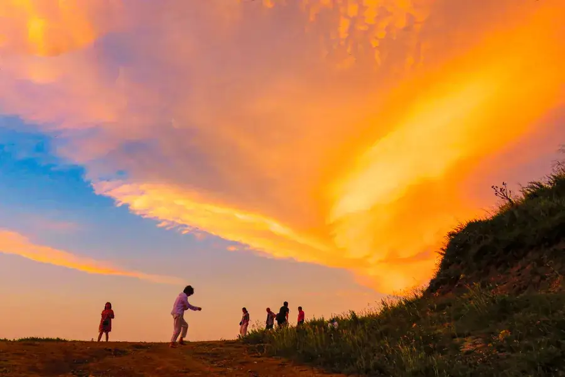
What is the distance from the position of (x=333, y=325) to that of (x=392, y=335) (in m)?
3.40

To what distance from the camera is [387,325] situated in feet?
51.8

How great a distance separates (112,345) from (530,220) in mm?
16250

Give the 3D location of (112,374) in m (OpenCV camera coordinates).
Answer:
(-4.49, 4.92, 11.31)

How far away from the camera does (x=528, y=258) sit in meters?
15.4

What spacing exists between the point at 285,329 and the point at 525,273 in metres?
9.11

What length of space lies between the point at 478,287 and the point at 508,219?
4238mm

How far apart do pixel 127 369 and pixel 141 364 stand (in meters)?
0.75

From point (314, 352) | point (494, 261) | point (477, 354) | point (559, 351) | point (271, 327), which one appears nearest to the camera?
point (559, 351)

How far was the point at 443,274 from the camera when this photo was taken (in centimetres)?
1844

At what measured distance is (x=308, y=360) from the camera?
45.4 feet

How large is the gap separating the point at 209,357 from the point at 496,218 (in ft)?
43.2

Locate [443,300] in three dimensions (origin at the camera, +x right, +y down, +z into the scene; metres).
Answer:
(6.00, 4.17, 15.93)

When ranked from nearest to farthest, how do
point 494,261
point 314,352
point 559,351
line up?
point 559,351 → point 314,352 → point 494,261

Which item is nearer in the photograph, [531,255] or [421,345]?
[421,345]

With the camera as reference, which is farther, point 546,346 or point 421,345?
point 421,345

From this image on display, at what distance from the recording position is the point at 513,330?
420 inches

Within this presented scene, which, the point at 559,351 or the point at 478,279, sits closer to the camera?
the point at 559,351

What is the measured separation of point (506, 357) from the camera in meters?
9.85

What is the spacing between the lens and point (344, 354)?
13.4 m

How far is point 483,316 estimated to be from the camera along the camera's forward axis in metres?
12.4

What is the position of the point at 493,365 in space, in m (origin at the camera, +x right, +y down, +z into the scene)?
(4.77, 4.00, 9.69)

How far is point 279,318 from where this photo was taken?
2259 centimetres
